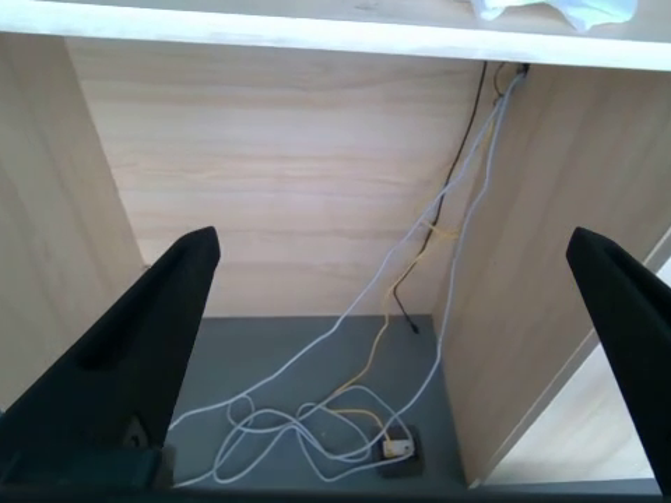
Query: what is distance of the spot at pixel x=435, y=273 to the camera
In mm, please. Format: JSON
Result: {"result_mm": 1165}
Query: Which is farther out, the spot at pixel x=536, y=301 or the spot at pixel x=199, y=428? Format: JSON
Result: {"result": "spot at pixel x=199, y=428"}
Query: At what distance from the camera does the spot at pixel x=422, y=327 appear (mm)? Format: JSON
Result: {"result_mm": 1254}
